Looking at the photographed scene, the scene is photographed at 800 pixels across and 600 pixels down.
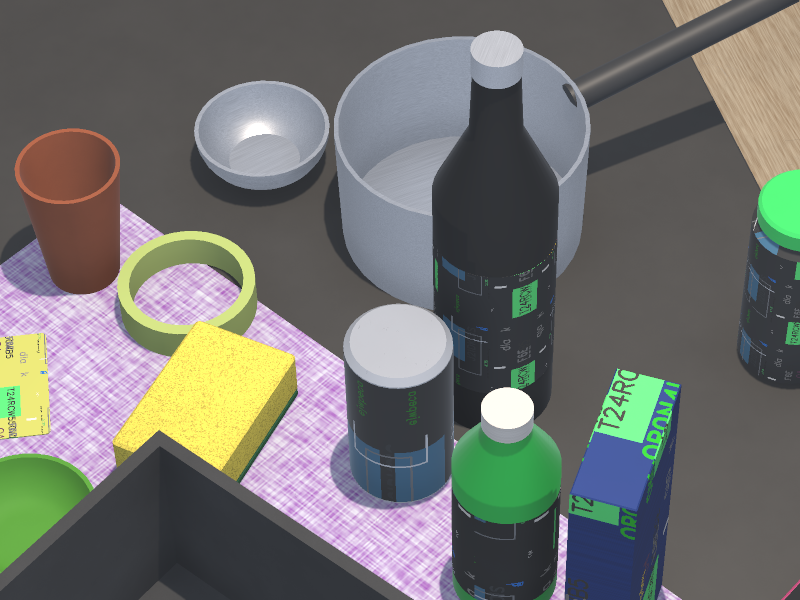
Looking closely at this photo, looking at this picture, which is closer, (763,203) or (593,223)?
(763,203)

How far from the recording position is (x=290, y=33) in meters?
1.89

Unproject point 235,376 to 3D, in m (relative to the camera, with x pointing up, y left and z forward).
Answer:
(-0.049, 0.104, 1.621)

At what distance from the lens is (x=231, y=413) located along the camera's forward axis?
160.2 centimetres

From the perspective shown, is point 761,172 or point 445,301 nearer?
point 445,301

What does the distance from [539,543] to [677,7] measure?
153.5cm

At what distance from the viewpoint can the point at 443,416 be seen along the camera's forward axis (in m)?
1.55

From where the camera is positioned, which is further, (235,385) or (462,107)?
(462,107)

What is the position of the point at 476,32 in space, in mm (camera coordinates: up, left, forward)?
(197, -56, 1886)

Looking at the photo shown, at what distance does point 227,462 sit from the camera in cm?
158.0

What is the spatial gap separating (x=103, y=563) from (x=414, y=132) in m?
0.45

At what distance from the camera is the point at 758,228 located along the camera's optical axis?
62.22 inches

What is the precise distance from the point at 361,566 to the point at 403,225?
0.30 m

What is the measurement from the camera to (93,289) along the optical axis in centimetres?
171.9

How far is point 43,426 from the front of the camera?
1.65 m

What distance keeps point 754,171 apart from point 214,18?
1.00 metres

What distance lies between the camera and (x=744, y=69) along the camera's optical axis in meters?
2.86
